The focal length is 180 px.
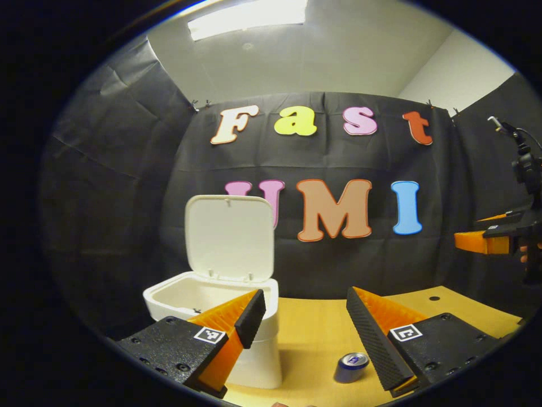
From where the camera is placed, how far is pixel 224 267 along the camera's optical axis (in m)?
0.368

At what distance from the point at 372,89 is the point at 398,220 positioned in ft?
6.470

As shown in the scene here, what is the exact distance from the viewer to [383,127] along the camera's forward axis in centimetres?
68.2

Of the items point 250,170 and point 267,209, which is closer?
point 267,209

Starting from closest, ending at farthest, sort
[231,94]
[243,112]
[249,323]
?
[249,323]
[243,112]
[231,94]

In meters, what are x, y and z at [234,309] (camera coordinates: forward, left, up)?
(0.106, 0.031, -0.085)

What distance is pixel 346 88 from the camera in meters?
1.506

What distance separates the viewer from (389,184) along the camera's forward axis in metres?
0.650

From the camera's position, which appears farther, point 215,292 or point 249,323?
point 215,292

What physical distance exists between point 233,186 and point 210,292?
570 mm

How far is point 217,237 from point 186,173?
28.11 inches

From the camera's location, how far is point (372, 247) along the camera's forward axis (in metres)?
0.646

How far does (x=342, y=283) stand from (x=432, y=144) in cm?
92.8

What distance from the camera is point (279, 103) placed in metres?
0.873

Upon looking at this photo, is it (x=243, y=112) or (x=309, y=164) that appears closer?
(x=309, y=164)

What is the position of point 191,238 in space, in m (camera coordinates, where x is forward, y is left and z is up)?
(0.373, 0.185, -0.087)

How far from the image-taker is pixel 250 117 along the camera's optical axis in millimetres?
896

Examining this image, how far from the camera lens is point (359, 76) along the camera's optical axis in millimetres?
1437

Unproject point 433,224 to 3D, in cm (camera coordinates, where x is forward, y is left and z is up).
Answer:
(56.0, -73.2, -11.2)

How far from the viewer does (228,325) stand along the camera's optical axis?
0.275 feet

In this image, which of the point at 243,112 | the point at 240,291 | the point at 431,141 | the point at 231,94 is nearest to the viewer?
the point at 240,291

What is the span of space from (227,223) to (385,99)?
1.073 metres

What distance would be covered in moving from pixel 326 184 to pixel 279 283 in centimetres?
53.3
